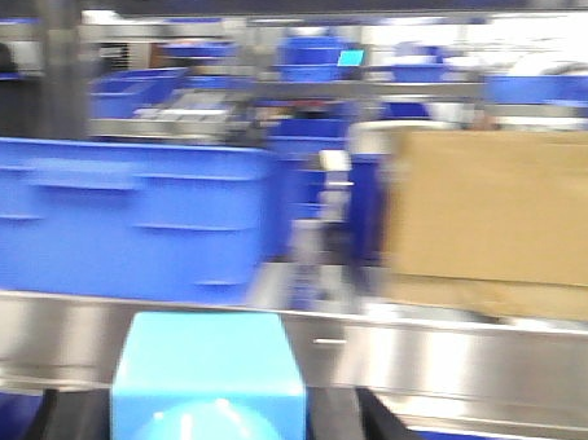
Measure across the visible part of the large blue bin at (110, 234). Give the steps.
Real span ~ 15.2 cm
Endpoints: (108, 295), (114, 144)
Span in the image = sqrt((114 - 108)**2 + (295 - 144)**2) = 151 px
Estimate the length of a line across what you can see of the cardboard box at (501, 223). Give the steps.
Real span ~ 18.9 cm
Endpoints: (501, 132), (501, 315)
Span in the image = 315 - 132 = 183 px
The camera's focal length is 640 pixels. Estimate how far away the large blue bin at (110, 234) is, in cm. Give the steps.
Depth = focal length * real span / span in the image = 640 * 15.2 / 151 = 64.4 cm
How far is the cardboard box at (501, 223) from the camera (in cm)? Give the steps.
Depth = focal length * real span / span in the image = 640 * 18.9 / 183 = 66.1 cm
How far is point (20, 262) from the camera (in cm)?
65.9
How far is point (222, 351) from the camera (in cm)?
11.0
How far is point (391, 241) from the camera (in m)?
0.706
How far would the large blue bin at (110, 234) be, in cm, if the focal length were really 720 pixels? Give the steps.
Depth = focal length * real span / span in the image = 720 * 15.2 / 151 = 72.5 cm
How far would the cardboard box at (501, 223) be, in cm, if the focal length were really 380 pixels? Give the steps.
Depth = focal length * real span / span in the image = 380 * 18.9 / 183 = 39.2 cm
